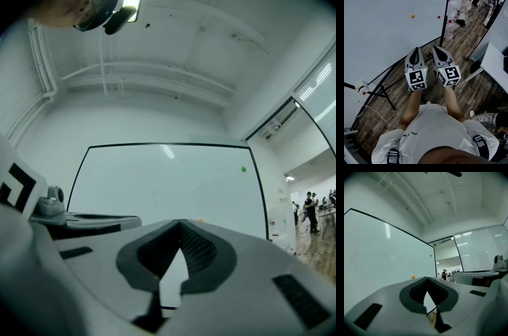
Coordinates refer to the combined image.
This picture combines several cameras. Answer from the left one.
How far from the point at <189, 109> is the green magnet at <244, 170>? Answer in centimetres. Use a full sentence.
Measured in 3D, the distance from the green magnet at <244, 170> to the point at <189, 109> is 183 centimetres.

What distance is there between the point at <110, 175> and the point at <196, 100>? Answer in centimetres. Reply in plain English.
Straight-line distance, the point at <110, 175> to the point at <196, 100>: 223 centimetres.

Can you tell how much farther the camera is from the point at <189, 109> than from the point at <251, 96>? Answer in centimetres. Use a full sentence.
The depth gap between the point at <251, 96> and the farther point at <189, 109> is 77 centimetres.

Has the green magnet at <244, 170> got more than 93 centimetres of space between it and the camera?
no

